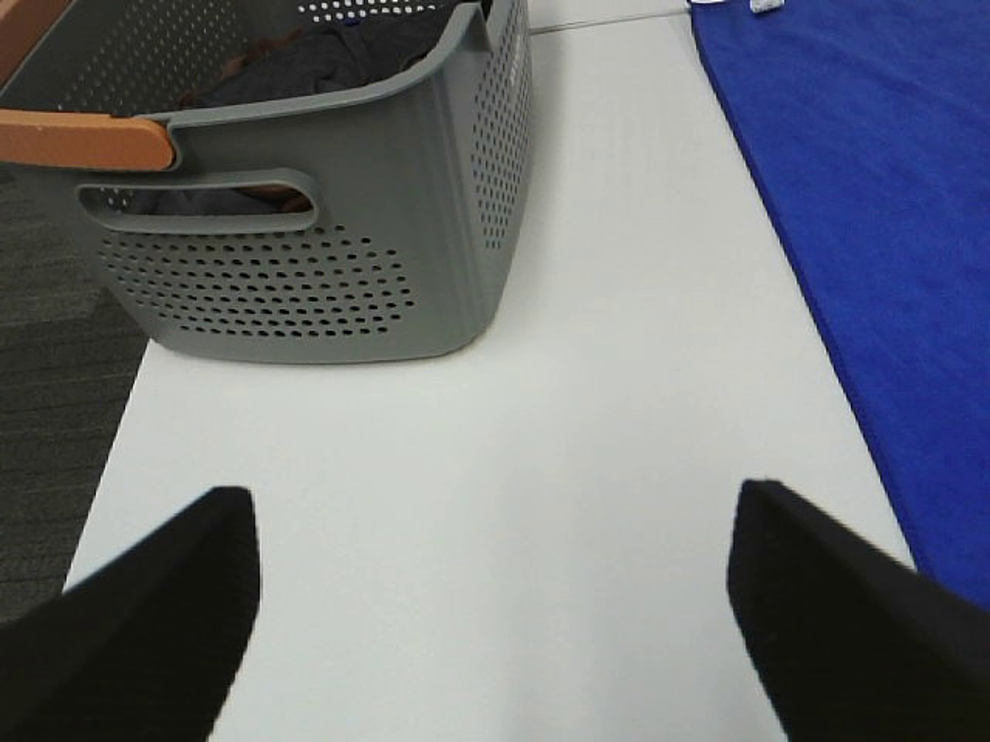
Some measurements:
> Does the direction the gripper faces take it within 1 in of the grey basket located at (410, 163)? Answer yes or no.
no
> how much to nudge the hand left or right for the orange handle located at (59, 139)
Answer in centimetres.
left: 18.4 cm
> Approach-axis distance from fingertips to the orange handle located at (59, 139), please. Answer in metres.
about 0.244 m
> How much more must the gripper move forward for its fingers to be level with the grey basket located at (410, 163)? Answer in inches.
about 9.9 in
